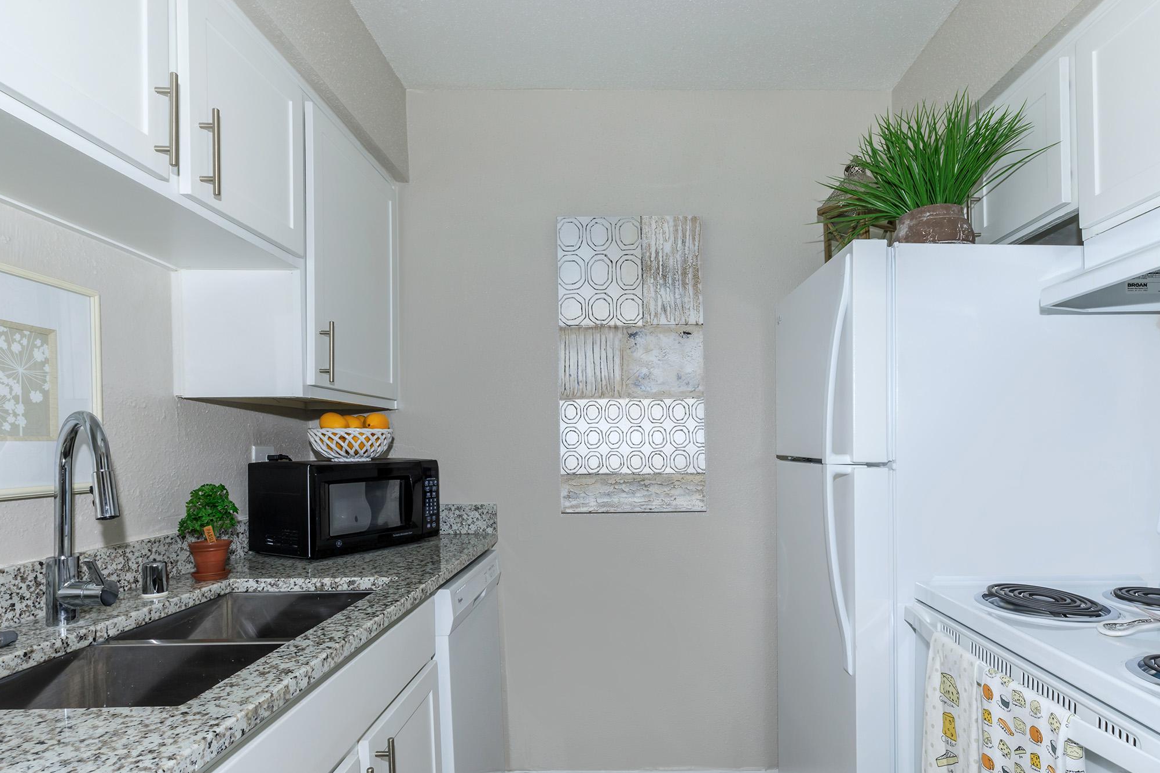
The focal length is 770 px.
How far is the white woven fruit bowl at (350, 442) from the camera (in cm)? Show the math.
Edges: (308, 441), (392, 442)
Physical size ≈ 25.5 cm
Size in the image = √((392 - 308)² + (442 - 441)²) = 84 px
Depth = focal length × physical size / size in the image = 770 × 25.5 / 84 = 233.8 cm
